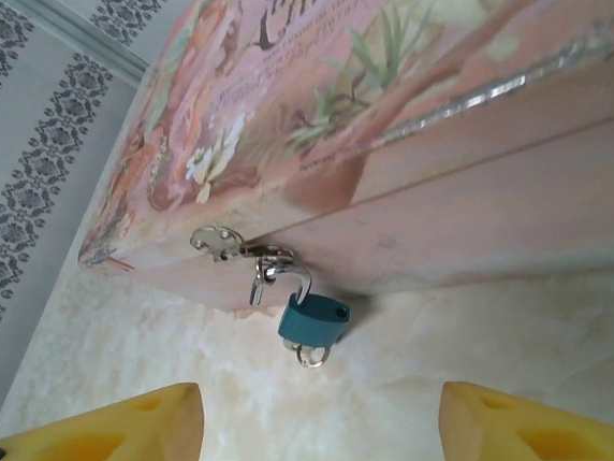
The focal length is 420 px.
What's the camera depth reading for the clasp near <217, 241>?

0.137 m

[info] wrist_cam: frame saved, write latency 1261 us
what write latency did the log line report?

1261 us

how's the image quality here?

it's a bit soft and grainy, but the main things are still easy to make out.

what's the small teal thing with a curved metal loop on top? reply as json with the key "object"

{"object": "padlock"}

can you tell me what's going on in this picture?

a pinkish box with a floral design sits on a pale marbled surface with a small lock hanging from its metal latch, and two yellow gripper fingers poke in at the bottom.

